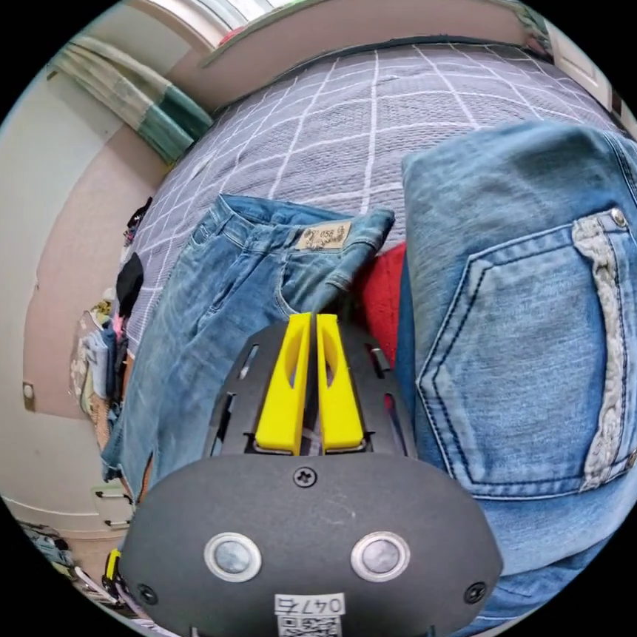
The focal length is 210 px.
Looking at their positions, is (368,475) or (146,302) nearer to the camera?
(368,475)

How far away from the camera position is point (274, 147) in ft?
1.32

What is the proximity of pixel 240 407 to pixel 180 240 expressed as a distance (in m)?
0.61

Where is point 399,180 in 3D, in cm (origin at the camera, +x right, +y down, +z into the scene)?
(11.4, -19.5, 24.6)

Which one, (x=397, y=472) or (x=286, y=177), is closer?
(x=397, y=472)

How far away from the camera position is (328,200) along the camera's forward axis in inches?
11.57

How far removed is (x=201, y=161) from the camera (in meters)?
0.65

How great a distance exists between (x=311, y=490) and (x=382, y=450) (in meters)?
0.03

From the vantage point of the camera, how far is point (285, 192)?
13.39 inches

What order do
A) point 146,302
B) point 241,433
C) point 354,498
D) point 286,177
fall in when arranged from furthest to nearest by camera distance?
point 146,302
point 286,177
point 241,433
point 354,498

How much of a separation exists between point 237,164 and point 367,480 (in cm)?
66.7

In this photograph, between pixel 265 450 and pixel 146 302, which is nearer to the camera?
pixel 265 450

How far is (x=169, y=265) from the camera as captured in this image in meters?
0.49

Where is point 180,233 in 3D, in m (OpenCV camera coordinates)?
(-0.402, -0.249, 0.504)

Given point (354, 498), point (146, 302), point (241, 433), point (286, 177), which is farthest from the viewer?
point (146, 302)

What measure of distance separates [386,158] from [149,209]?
53.06 inches

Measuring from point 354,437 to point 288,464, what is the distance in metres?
0.02

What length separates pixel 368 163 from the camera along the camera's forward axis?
0.28 m

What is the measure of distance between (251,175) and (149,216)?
922 mm

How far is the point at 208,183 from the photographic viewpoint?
51.4 cm

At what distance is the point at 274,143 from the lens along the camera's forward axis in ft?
1.34

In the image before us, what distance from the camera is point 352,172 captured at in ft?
0.94

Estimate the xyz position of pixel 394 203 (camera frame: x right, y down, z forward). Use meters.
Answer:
(0.100, -0.152, 0.239)
